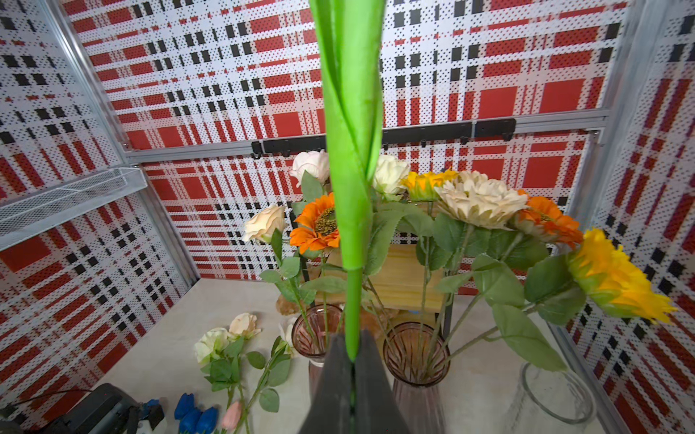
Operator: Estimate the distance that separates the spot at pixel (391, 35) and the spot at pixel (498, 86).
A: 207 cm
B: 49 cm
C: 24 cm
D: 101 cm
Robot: C
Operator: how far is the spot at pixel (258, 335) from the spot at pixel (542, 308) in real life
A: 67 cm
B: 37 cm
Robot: A
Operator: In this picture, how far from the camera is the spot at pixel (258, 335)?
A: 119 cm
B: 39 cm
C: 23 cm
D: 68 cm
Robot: D
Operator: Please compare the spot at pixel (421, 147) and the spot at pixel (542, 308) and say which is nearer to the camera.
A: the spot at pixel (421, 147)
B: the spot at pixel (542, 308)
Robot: B
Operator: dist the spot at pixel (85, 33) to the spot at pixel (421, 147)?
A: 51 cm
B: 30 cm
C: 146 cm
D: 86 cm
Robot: D
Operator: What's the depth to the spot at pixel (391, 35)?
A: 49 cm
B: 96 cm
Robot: A
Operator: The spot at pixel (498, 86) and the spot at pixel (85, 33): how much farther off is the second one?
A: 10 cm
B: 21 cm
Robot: A
